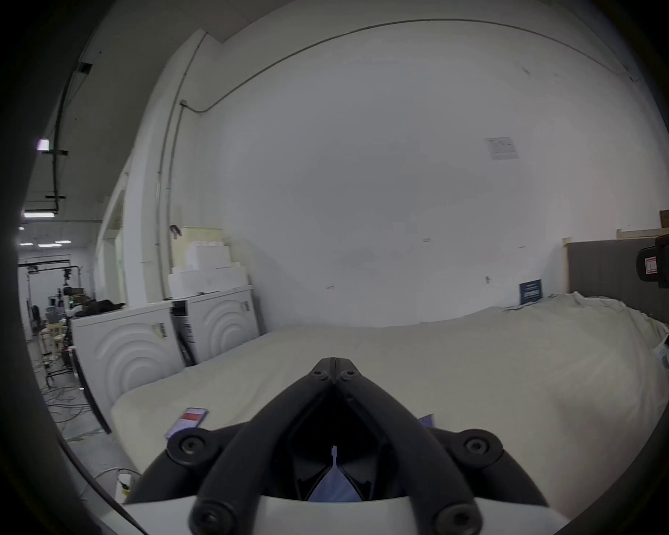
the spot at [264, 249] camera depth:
154.0 cm
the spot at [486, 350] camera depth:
56.9 cm
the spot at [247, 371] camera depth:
73.2 cm
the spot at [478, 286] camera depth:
102.2 cm
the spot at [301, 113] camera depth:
136.0 cm
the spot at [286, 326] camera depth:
142.9 cm
